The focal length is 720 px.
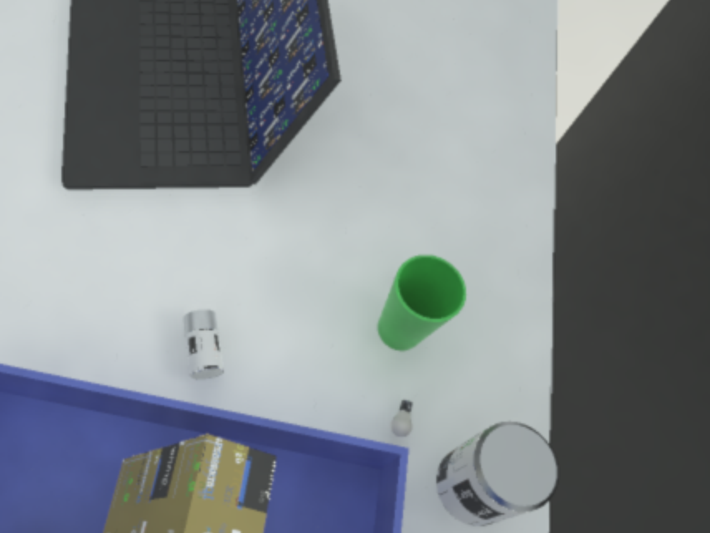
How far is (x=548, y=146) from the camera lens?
92.6cm

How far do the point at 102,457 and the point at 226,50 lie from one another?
50.0cm

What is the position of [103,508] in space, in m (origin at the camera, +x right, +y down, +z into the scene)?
(-0.224, 0.215, 0.630)

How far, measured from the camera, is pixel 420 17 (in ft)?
3.218

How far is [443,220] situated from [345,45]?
0.896 feet

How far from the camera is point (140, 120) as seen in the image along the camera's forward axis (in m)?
0.803

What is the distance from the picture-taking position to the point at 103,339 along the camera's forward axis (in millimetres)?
698

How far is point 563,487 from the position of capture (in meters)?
1.389

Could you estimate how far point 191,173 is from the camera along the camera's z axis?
787 mm

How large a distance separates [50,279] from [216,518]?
35.1cm

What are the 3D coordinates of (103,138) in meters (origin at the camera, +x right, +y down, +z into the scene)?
(-0.281, -0.143, 0.782)

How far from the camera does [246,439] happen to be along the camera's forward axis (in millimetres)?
673

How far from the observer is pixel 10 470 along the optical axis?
0.626m

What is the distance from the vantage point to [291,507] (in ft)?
2.188

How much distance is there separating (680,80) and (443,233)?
0.719 meters

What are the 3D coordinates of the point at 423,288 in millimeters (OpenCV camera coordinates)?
(68, 21, 735)
